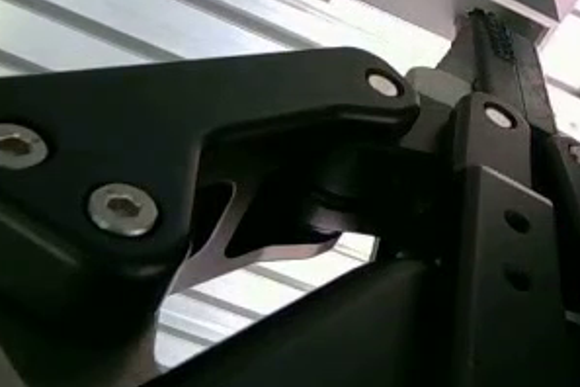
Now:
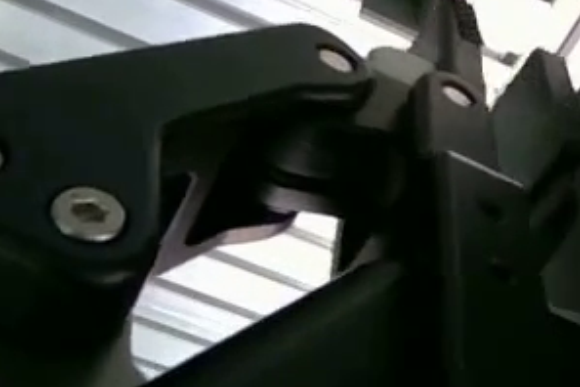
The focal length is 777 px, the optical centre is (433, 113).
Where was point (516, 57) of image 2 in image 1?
out of view
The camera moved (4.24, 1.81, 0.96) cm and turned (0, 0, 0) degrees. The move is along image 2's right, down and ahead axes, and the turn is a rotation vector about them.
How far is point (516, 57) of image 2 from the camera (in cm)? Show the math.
In image 1: out of view, so can't triangulate
Depth by eye: about 40.1 cm
